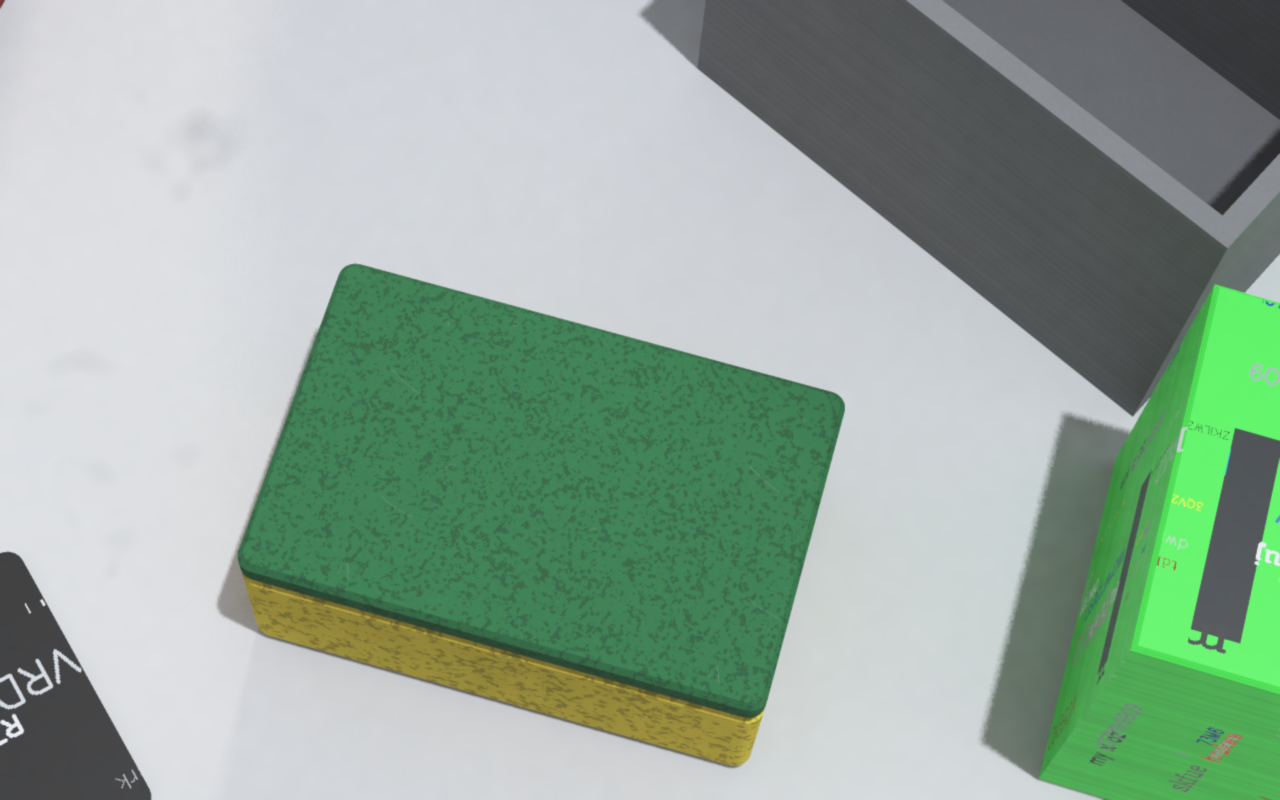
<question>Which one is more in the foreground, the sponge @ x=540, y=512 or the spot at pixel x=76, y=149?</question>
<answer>The sponge @ x=540, y=512</answer>
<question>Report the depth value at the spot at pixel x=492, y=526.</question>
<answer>41.7 cm</answer>
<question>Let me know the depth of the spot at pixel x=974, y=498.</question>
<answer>46.2 cm</answer>
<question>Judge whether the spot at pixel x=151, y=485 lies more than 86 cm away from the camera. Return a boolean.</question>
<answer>False</answer>
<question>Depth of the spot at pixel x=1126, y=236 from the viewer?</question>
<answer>42.6 cm</answer>
